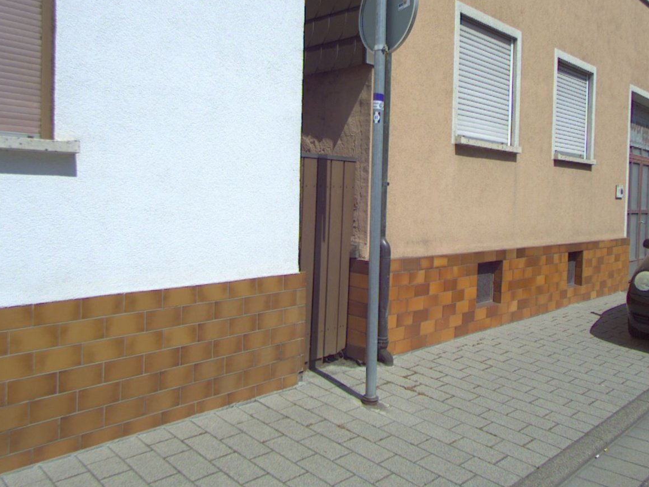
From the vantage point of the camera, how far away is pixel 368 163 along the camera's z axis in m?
4.80

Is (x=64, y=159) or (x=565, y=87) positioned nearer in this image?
(x=64, y=159)

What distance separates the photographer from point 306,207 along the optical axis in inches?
174

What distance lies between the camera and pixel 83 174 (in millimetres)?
3024

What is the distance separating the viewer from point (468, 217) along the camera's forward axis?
592 cm

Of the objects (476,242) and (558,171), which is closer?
(476,242)

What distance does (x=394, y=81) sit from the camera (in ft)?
16.1

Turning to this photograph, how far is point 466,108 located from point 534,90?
153 cm

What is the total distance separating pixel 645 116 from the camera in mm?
10601

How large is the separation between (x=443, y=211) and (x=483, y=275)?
1157 mm

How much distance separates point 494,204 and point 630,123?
5.38m

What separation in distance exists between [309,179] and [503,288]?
10.2ft

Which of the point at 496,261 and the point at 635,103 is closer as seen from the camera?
the point at 496,261

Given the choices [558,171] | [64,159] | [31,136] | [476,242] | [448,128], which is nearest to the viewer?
[31,136]

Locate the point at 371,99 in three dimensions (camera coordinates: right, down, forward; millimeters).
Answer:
(414, -1210, 4767)

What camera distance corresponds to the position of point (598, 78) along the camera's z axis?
8.12 m

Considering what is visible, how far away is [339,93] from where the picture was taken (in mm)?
4993

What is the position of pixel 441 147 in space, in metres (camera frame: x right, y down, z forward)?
(1.17, -0.93, 5.50)

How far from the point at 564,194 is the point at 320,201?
14.8 ft

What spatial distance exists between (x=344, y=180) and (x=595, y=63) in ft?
17.8

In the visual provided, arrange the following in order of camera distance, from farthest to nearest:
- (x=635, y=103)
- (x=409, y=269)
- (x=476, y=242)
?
(x=635, y=103), (x=476, y=242), (x=409, y=269)

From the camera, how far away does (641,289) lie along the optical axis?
5836 millimetres

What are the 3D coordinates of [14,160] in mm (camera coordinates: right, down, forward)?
(-1568, -405, 2776)
